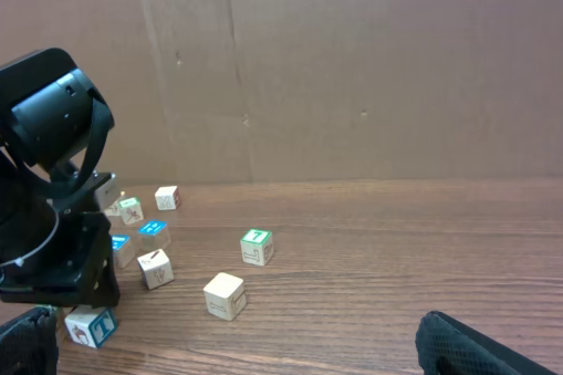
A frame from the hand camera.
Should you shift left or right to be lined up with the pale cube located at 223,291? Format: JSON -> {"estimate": "left"}
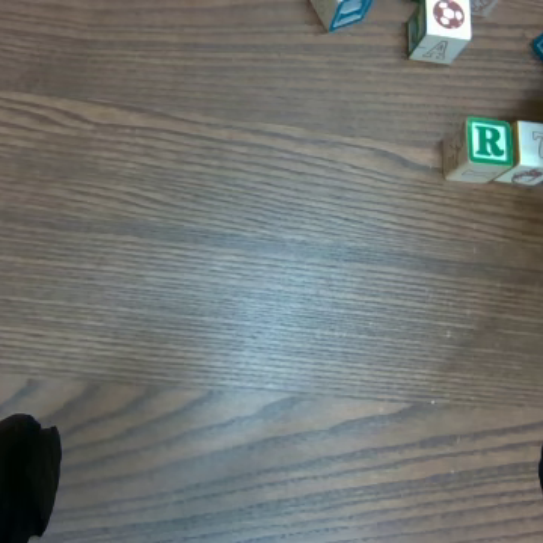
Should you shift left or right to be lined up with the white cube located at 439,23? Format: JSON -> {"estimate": "right"}
